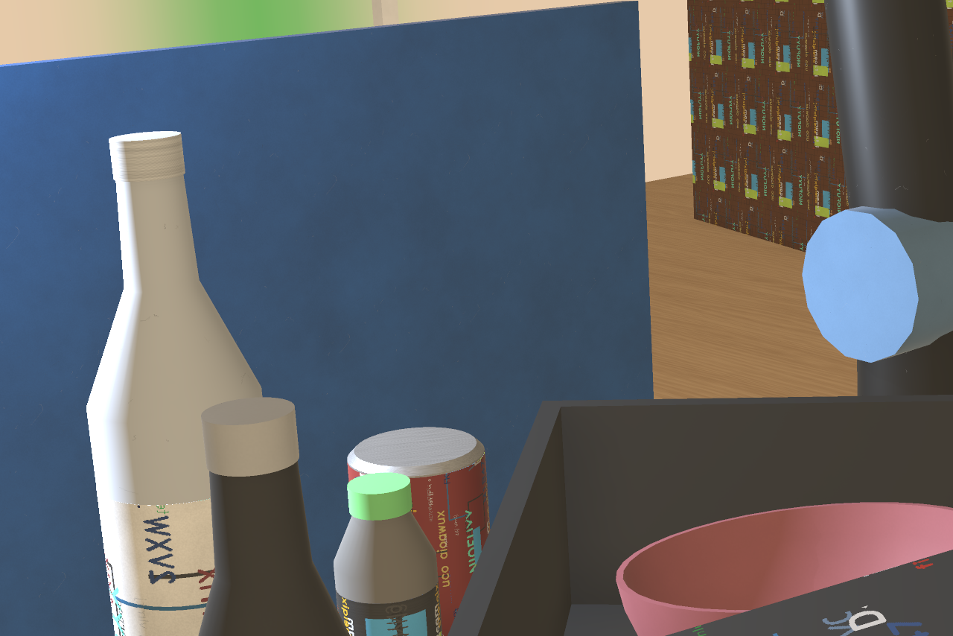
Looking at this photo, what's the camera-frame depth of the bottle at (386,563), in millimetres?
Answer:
740
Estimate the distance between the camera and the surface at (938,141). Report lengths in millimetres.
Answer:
870
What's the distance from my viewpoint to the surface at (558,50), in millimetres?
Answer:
1277
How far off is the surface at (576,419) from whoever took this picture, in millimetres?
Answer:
872
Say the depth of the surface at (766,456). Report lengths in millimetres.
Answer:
860
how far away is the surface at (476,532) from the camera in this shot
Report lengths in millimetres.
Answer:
842
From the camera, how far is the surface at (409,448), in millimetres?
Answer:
849
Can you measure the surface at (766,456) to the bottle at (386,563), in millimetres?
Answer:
236
